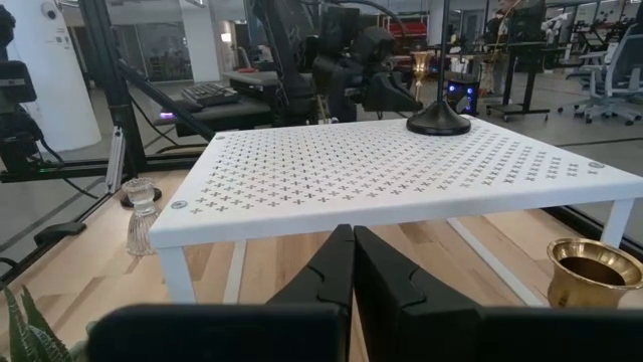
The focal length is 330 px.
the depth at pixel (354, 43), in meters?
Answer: approximately 0.51m
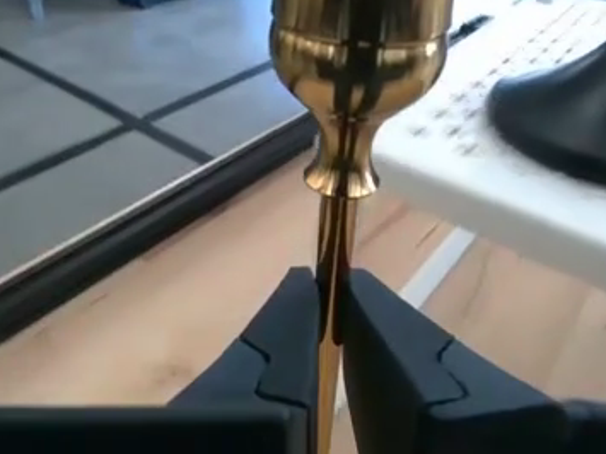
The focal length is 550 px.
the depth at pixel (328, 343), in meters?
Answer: approximately 0.10m
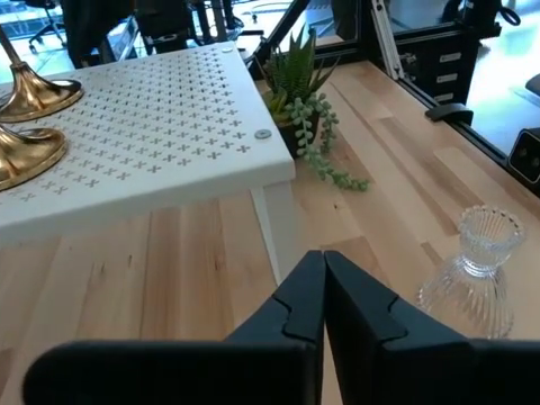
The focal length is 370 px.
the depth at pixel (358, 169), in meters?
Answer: approximately 0.44m
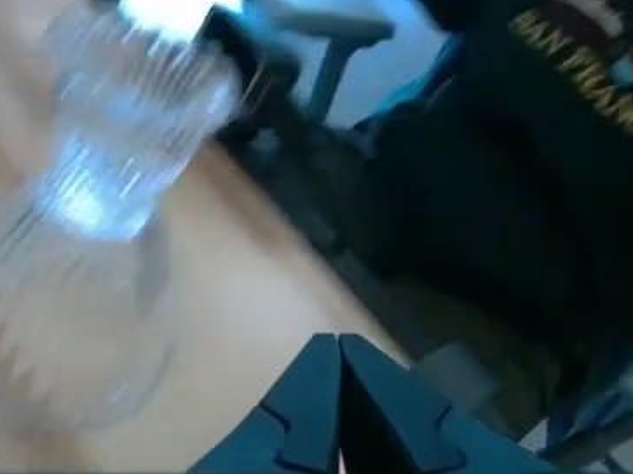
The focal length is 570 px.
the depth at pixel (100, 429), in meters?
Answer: approximately 0.15m
